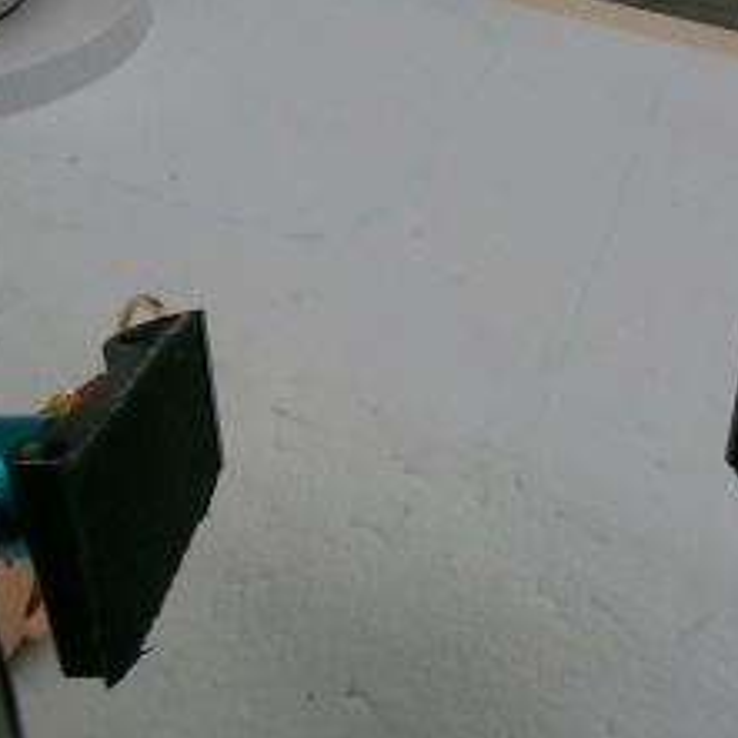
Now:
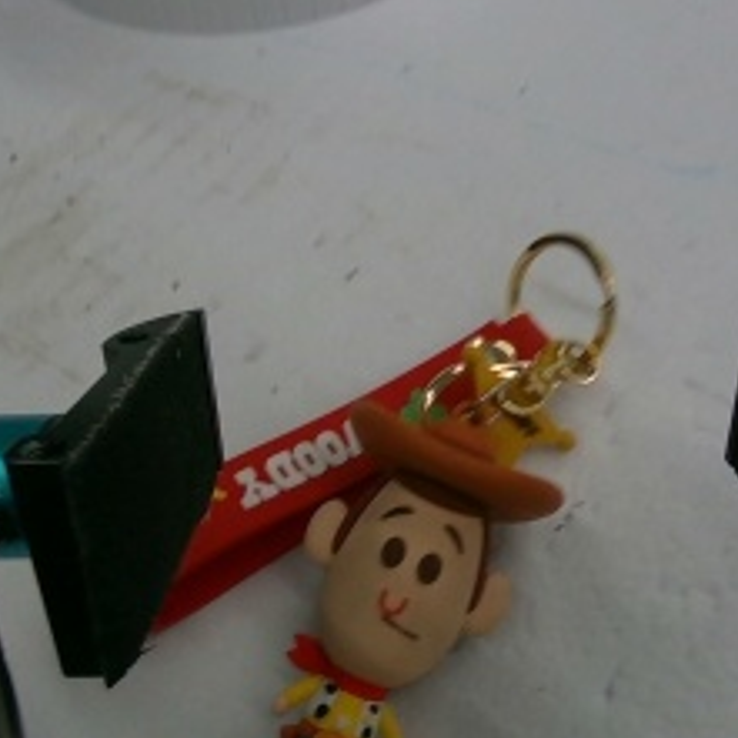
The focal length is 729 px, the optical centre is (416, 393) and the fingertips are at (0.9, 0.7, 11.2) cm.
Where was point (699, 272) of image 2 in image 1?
[300, 319]
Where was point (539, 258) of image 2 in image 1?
[133, 316]
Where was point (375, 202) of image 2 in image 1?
[24, 278]
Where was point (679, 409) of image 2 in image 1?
[265, 432]
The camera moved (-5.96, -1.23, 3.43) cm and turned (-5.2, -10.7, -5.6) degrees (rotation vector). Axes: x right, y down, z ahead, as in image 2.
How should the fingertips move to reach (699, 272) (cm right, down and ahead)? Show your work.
Match in image 1: (300, 319)
Lens distortion: small
With the camera's turn undone = (300, 319) rotated by (5.2, 10.7, 5.6) degrees = (447, 248)
Disparity in x = 447 - 699 = -252 px
Pixels from centre = 447 - 416 = 31 px
Depth = (focal length × move right - pixels from centre × move ahead) / disparity = (729 × (-5.96) - 31 × 3.43) / (-252) = (-4344.84 - 106.33) / (-252) = -4451.17 / (-252) = 17.7 cm
Right of the camera = (x - centre x) × depth / focal length = (699 - 416) × 17.7 / 729 = 6.9 cm
Down from the camera = (y - centre y) × depth / focal length = (272 - 393) × 17.7 / 729 = -2.9 cm
From the fingertips = (right, down, depth) - fingertips = (6.9, -2.9, 17.7) - (0.9, 0.7, 11.2) = (6.0, -3.6, 6.5) cm
Would the fingertips close on that exact spot? no
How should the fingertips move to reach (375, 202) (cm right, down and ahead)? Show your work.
Match in image 1: (24, 278)
Lens distortion: small
With the camera's turn undone = (24, 278) rotated by (5.2, 10.7, 5.6) degrees = (194, 191)
Disparity in x = 194 - 375 = -181 px
Pixels from centre = 194 - 416 = -222 px
Depth = (focal length × move right - pixels from centre × move ahead) / disparity = (729 × (-5.96) - (-222) × 3.43) / (-181) = (-4344.84 - (-761.46)) / (-181) = -3583.38 / (-181) = 19.8 cm
Right of the camera = (x - centre x) × depth / focal length = (375 - 416) × 19.8 / 729 = -1.1 cm
Down from the camera = (y - centre y) × depth / focal length = (202 - 393) × 19.8 / 729 = -5.2 cm
From the fingertips = (right, down, depth) - fingertips = (-1.1, -5.2, 19.8) - (0.9, 0.7, 11.2) = (-2.0, -5.9, 8.6) cm
Would the fingertips close on that exact spot? no
